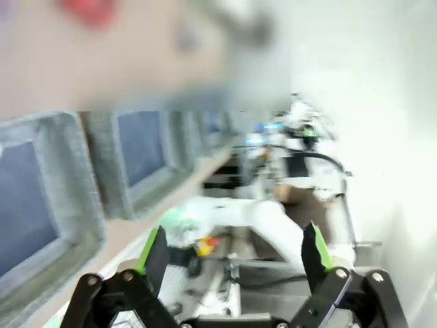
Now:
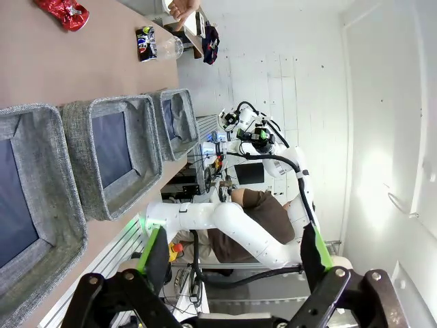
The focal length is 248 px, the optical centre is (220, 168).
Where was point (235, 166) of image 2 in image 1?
[283, 158]
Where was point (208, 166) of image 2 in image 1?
[253, 158]
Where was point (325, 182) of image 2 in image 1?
[371, 181]
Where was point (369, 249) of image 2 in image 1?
[408, 256]
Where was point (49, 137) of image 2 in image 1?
[68, 140]
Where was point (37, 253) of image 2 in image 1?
[56, 251]
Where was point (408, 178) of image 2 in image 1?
out of view
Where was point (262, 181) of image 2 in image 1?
[308, 176]
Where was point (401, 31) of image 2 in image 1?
out of view
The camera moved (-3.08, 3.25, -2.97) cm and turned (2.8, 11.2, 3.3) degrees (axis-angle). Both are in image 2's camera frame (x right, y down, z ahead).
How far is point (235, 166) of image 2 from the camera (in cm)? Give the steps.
In image 1: (283, 158)
Lens distortion: small
Without the rotation = (283, 158) rotated by (-2.8, -11.2, -3.3) degrees = (233, 168)
Parallax in x = 233 - 235 = -2 px, too small to triangulate
Estimated depth ≈ 304.1 cm
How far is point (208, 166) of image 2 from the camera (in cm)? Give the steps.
In image 1: (253, 158)
Lens distortion: small
Without the rotation = (253, 158) rotated by (-2.8, -11.2, -3.3) degrees = (204, 170)
Parallax in x = 204 - 208 = -4 px, too small to triangulate
Estimated depth ≈ 225.4 cm
